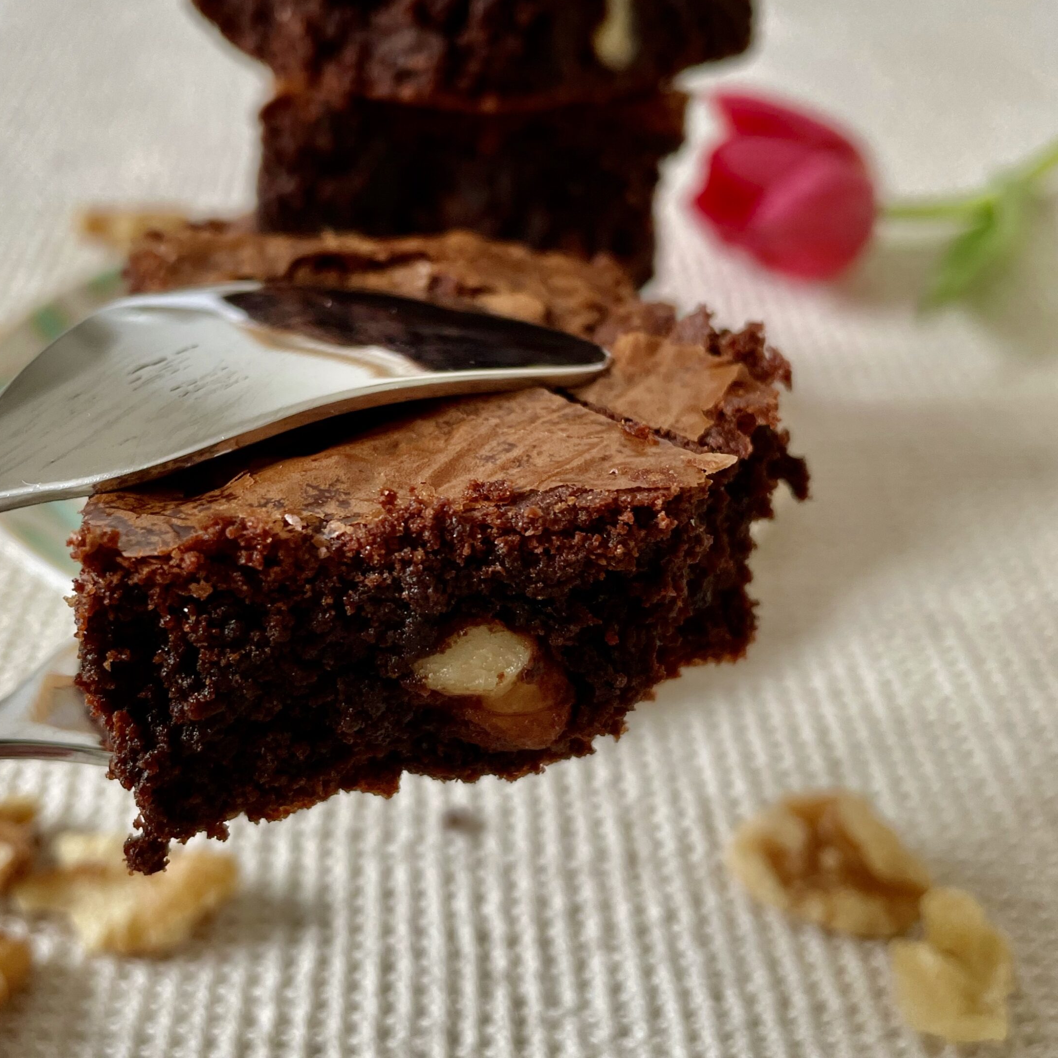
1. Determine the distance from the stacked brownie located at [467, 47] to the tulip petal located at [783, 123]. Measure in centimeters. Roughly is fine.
Straight line: 8 cm.
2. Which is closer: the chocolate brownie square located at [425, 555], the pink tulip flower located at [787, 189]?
The chocolate brownie square is closer to the camera.
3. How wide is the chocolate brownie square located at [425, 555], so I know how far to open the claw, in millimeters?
Roughly 53 mm.
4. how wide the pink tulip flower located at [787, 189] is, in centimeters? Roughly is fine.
Close to 3 cm.
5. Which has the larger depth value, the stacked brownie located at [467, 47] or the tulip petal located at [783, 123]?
I'd go with the tulip petal.
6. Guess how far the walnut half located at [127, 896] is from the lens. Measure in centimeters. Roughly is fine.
The camera is 21 cm from the walnut half located at [127, 896].
